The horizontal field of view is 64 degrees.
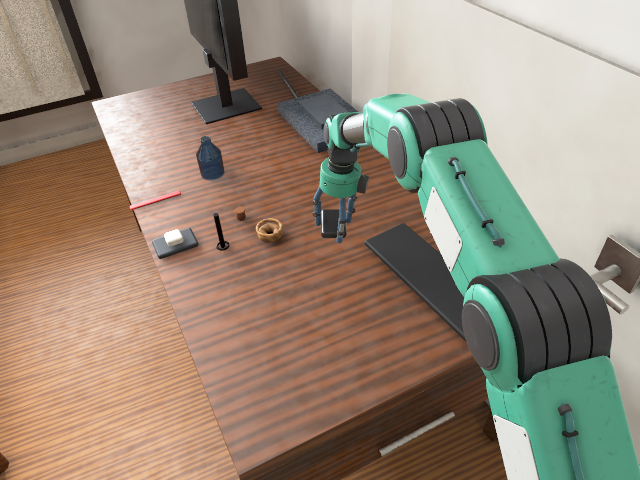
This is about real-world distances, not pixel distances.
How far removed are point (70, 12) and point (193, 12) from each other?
1286mm

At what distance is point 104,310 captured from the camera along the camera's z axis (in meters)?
2.438

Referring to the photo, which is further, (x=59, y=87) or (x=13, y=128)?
(x=13, y=128)

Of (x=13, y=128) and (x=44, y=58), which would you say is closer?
(x=44, y=58)

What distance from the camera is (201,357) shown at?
4.337ft

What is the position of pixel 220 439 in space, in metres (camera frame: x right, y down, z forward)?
(-0.375, 0.752, 1.945)

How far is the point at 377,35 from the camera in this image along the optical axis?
1.829m

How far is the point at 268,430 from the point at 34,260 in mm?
2097

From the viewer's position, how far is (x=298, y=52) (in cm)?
264.1

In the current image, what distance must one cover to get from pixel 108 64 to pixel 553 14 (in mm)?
2969

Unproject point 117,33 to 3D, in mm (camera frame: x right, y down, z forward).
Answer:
(-1282, -1308, 3267)

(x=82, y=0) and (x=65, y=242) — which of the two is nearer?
(x=65, y=242)

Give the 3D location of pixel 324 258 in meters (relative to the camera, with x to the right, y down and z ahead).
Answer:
(0.014, 0.056, 1.571)

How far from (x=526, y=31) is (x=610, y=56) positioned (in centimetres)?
22.3

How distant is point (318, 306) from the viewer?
4.699 feet

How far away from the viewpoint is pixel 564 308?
0.501 meters

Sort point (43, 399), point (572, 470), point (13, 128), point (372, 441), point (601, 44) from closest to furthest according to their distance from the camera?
1. point (572, 470)
2. point (601, 44)
3. point (372, 441)
4. point (43, 399)
5. point (13, 128)

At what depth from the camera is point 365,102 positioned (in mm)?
2072

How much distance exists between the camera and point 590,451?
1.625 feet

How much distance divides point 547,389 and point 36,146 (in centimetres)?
368.0

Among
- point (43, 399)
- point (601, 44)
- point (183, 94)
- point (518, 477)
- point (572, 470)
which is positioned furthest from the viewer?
point (183, 94)

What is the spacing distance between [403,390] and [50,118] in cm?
313.7

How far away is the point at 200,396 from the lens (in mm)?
2082
